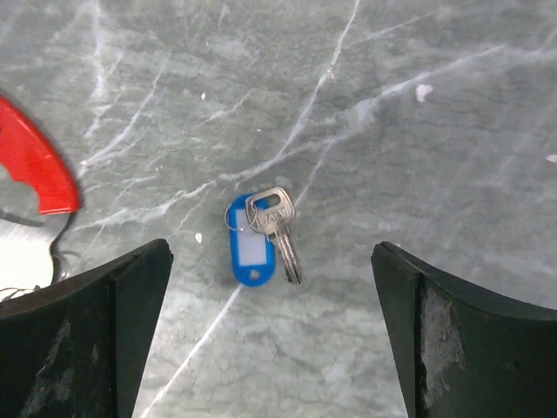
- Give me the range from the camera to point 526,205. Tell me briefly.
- Along the camera's viewing axis, point 526,205 is 17.8 cm out.
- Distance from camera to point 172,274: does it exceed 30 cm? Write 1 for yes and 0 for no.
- 0
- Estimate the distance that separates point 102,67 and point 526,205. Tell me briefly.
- The real-world distance between point 102,67 and point 526,205 is approximately 23.7 cm.
